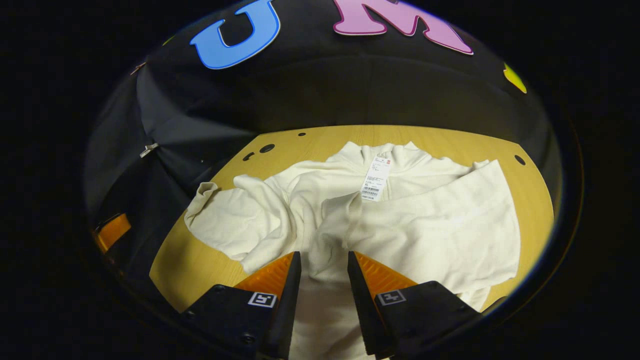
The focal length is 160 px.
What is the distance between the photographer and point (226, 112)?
17.53 inches

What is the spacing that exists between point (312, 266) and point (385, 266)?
0.309ft

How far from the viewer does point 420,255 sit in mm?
140

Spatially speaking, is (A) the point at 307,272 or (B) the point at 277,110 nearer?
(A) the point at 307,272

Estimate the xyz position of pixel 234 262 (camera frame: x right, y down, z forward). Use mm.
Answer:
(-144, 149, 210)

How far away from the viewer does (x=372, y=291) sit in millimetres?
75

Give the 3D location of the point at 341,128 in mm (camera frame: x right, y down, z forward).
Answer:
(68, -210, 499)

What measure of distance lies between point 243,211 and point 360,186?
23.3 centimetres

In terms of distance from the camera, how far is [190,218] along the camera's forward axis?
0.30 meters

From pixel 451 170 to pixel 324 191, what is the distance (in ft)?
0.78

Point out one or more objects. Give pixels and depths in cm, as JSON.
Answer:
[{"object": "paper tag", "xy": [376, 180], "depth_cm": 27.6}, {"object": "cream garment", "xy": [400, 220], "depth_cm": 18.6}, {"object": "wooden table", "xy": [200, 270], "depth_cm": 19.8}]

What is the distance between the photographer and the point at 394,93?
344 mm

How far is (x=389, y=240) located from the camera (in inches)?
6.72

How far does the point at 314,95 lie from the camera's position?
0.39 meters

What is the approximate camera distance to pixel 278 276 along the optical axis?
0.10m

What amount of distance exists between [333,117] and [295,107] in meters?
0.12

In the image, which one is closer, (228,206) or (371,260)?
(371,260)

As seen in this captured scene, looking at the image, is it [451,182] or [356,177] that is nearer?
[451,182]
